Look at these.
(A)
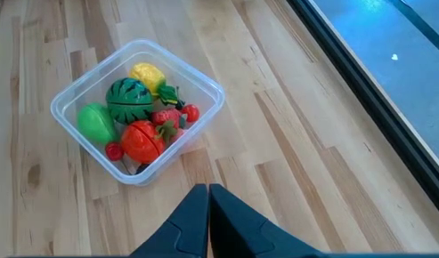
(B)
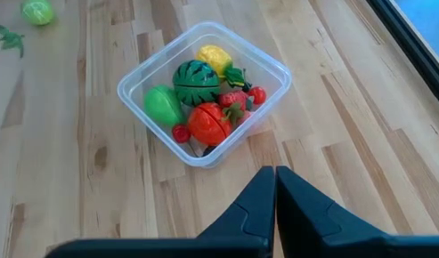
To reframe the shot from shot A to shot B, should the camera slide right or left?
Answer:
left
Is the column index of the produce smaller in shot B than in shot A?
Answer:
no
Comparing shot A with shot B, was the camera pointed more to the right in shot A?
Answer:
yes
